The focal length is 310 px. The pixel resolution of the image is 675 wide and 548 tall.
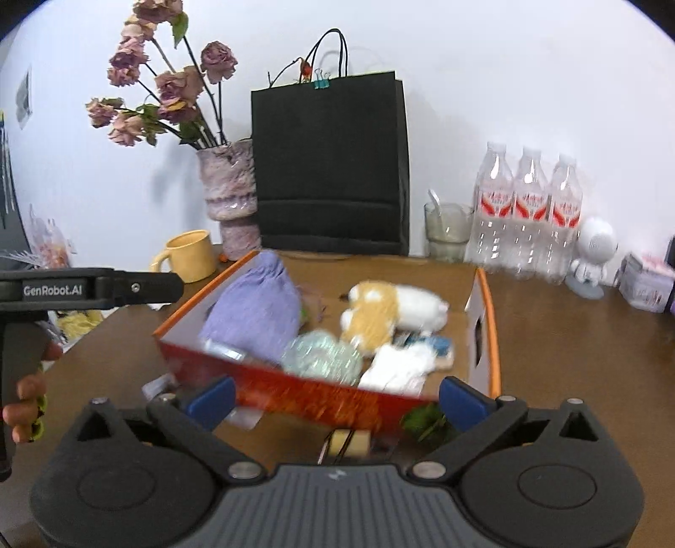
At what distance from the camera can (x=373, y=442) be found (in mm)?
252

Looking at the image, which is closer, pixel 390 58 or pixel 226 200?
pixel 390 58

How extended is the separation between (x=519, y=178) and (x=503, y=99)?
140mm

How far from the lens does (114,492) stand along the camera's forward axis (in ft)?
0.130

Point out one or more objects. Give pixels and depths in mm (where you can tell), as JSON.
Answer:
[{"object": "purple cloth pouch", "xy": [253, 312], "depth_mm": 320}, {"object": "blue packet", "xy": [441, 346]}, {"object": "iridescent plastic wad", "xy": [321, 354], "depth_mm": 277}, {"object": "orange-edged cardboard box", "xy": [485, 295], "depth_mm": 313}, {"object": "glass", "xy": [447, 232]}, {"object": "yellow-and-white plush toy", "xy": [392, 308], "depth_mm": 351}]

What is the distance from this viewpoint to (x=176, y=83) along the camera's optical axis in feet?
1.133

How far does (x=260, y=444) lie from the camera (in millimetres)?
262

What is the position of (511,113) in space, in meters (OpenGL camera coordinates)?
(0.284, 0.313, -0.391)

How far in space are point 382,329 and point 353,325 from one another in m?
0.030

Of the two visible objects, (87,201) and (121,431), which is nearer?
(121,431)

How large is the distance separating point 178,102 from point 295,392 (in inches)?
18.26

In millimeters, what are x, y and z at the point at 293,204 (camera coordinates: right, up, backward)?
(-75, 165, -502)

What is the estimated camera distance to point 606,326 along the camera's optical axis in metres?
0.350

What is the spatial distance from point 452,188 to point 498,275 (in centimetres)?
17.4

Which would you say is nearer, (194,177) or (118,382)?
(118,382)

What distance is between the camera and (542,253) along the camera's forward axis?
0.455 meters

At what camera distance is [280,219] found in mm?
525

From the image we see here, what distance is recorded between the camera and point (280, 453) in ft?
0.828
